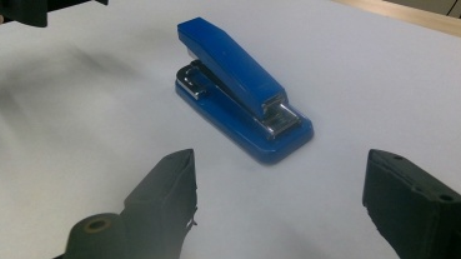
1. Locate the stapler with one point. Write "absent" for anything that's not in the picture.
(240,85)
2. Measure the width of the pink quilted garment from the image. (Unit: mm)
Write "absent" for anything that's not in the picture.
absent
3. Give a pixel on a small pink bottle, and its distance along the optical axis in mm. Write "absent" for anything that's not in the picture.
absent
